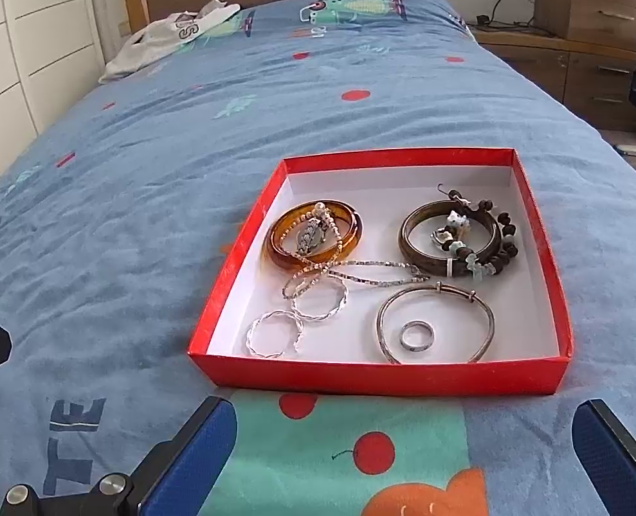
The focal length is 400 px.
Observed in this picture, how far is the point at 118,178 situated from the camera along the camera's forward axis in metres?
0.481

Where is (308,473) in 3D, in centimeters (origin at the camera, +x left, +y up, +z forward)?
(0.9, -10.2, 17.0)

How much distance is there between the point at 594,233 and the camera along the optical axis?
0.244 meters

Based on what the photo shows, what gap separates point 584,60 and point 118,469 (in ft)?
6.150

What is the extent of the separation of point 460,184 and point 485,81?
37.1 cm

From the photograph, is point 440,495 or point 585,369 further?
point 585,369

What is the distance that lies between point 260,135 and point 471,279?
341mm

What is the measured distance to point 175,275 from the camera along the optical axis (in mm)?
304

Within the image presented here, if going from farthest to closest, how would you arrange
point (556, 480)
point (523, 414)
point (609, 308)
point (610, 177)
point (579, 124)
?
point (579, 124), point (610, 177), point (609, 308), point (523, 414), point (556, 480)

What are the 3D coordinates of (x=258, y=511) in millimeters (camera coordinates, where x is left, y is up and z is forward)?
(35, -119, 162)

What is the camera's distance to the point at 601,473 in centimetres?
6.9

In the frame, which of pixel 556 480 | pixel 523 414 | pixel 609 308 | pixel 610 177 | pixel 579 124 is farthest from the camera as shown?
pixel 579 124

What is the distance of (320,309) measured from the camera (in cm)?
25.6

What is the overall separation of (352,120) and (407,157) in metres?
0.180

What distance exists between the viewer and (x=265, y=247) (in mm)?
307

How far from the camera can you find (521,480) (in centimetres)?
13.9

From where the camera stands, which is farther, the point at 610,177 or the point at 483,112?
the point at 483,112

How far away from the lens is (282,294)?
273 millimetres

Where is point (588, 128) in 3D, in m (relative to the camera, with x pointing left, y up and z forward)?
(-0.344, 0.182, 0.415)

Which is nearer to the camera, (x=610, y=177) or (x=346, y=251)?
(x=346, y=251)

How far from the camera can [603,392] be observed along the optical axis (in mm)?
155

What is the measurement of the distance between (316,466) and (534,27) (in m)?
1.988

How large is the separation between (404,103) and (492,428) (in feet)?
1.424
